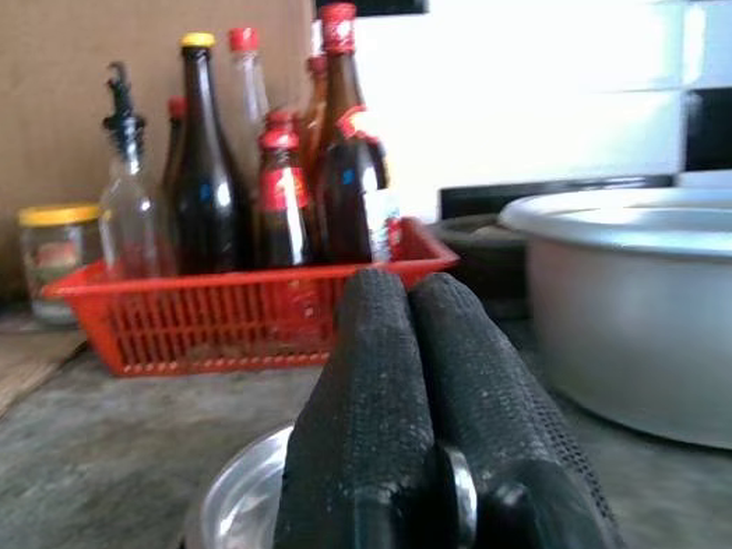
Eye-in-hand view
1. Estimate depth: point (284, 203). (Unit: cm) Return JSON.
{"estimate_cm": 43.9}
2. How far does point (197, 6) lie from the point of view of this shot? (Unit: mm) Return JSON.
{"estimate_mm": 572}
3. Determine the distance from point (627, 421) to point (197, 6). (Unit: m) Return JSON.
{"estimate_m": 0.545}
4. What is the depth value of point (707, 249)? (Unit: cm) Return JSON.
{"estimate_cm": 25.5}
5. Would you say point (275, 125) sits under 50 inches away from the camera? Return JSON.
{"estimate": true}
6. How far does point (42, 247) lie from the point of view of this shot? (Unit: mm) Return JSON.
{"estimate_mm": 540}
